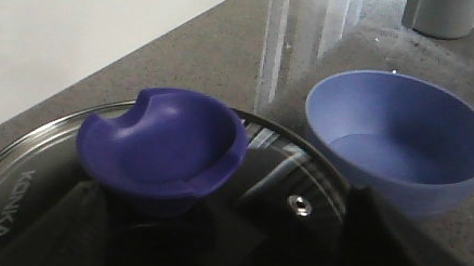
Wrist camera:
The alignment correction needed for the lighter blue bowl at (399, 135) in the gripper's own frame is 16 centimetres to the right and 16 centimetres down.
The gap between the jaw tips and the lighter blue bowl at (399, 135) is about 40 centimetres.
